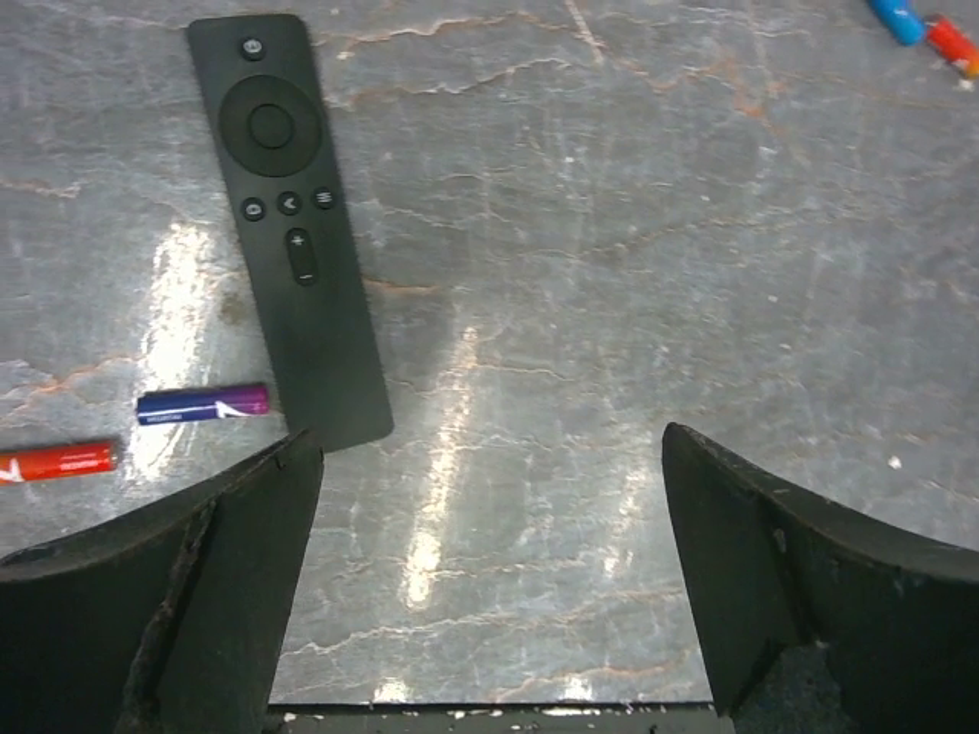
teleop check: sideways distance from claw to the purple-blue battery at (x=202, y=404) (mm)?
102 millimetres left
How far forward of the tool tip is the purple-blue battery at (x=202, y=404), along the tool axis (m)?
0.046 metres
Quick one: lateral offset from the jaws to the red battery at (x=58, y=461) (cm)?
14.6 centimetres left
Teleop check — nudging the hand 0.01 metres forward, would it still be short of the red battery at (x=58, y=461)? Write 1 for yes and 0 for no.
1
